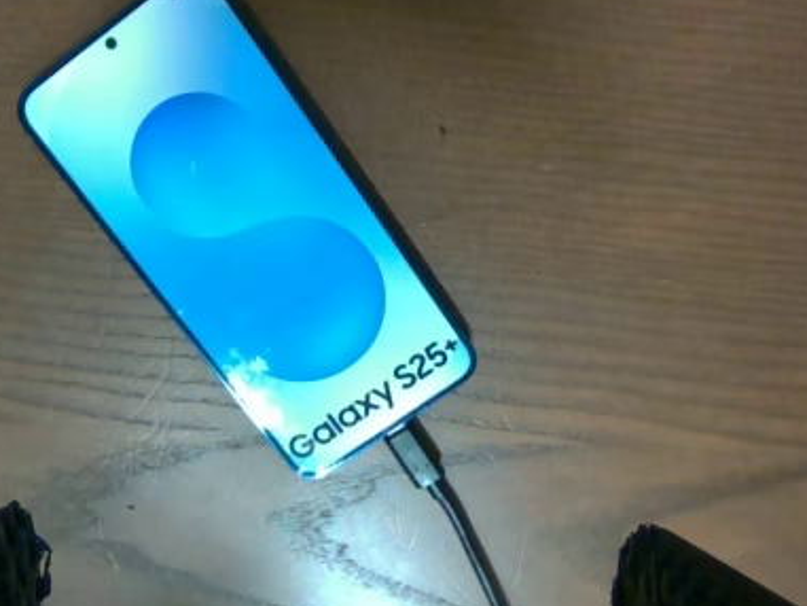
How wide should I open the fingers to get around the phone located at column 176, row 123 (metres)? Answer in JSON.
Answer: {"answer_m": 0.075}
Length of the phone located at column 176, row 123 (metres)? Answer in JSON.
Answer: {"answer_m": 0.156}
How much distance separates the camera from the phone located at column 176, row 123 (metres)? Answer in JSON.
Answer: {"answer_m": 0.212}
